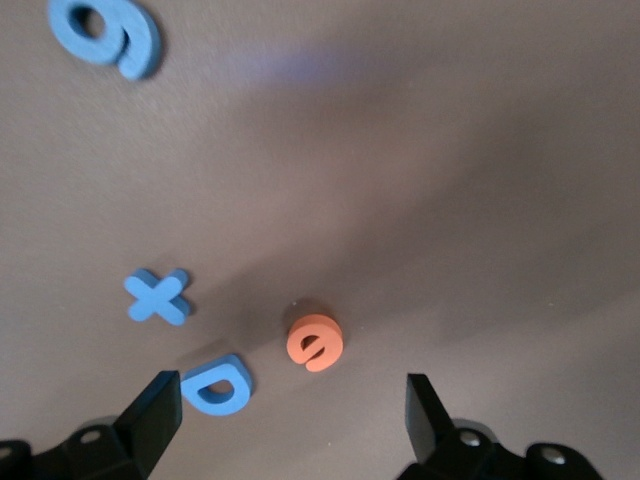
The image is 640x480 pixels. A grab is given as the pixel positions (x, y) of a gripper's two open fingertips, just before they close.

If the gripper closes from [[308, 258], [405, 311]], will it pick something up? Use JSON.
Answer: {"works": false, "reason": "misses"}

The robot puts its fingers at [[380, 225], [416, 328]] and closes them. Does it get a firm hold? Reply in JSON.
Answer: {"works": false, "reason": "misses"}

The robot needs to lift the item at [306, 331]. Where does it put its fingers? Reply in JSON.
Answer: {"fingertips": [[265, 338], [364, 338]]}

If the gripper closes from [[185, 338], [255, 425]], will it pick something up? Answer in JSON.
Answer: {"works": true}

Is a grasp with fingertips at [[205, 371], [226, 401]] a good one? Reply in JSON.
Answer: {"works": false, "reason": "too_narrow"}

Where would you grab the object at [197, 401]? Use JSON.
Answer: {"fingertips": [[165, 371], [270, 398]]}

